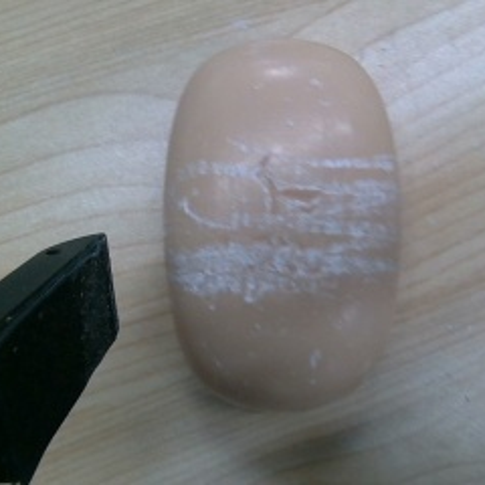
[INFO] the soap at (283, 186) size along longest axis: 9.0cm
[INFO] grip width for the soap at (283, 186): 5.5cm
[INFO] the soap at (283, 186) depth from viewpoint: 9.8cm
